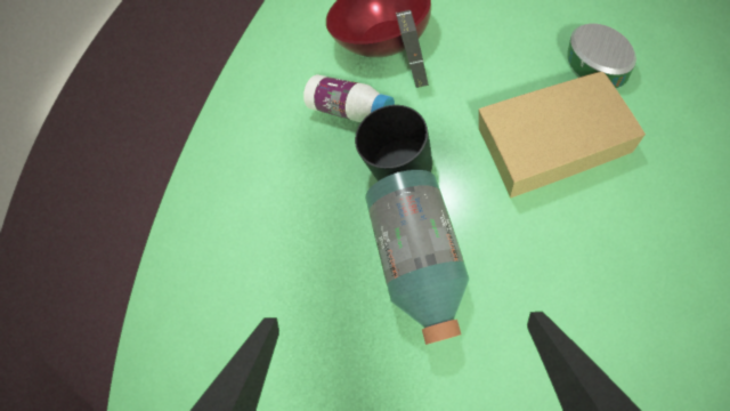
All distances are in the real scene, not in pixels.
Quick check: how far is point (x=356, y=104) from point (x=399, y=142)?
About 62 millimetres.

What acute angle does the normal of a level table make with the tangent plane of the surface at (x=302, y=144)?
About 90 deg.

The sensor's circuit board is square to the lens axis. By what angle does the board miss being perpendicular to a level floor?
About 63 deg.

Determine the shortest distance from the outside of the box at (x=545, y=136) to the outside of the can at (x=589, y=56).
About 6 millimetres.

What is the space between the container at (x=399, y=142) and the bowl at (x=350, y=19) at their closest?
About 98 millimetres.

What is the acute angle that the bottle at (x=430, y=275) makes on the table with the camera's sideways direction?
About 77 deg.

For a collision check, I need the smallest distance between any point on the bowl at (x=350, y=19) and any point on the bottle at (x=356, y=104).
About 40 millimetres.

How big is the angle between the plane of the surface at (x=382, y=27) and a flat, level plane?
About 1 deg.

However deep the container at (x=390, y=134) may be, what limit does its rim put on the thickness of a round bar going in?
About 65 millimetres.

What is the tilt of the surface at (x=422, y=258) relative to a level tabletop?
About 5 deg.

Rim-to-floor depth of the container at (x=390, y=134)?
About 57 millimetres.

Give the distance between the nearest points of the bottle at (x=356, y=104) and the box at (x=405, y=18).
About 37 millimetres.

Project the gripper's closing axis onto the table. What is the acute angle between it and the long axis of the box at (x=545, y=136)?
About 14 deg.

